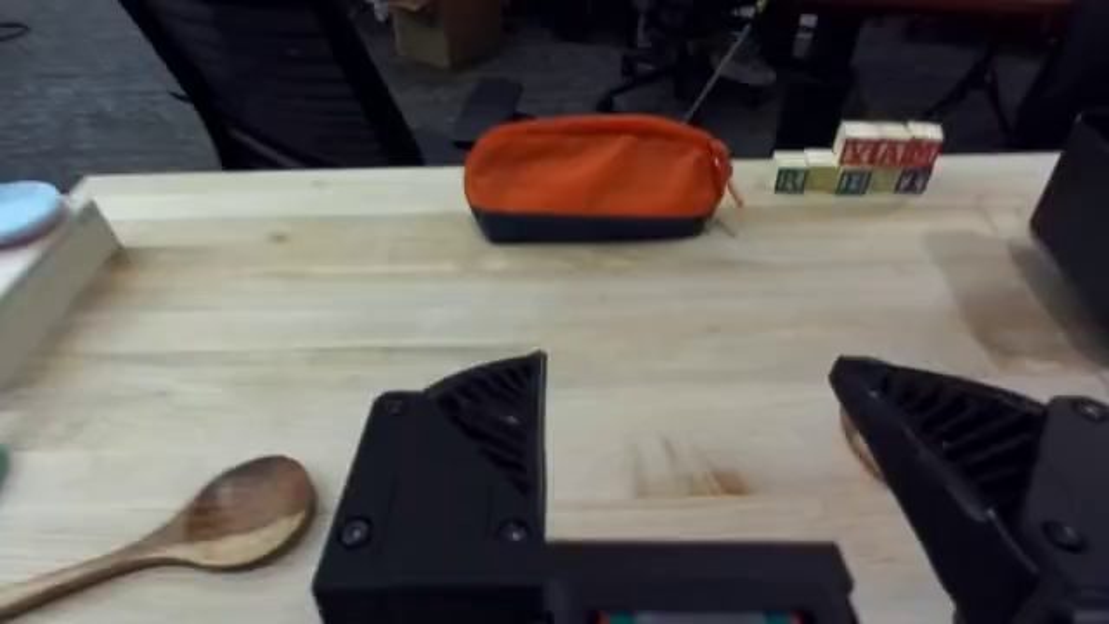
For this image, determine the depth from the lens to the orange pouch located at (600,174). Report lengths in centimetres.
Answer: About 55.4 cm.
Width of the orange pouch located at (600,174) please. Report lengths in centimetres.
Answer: roughly 11.1 cm
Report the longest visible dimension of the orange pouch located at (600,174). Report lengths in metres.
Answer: It comes to about 0.239 m.
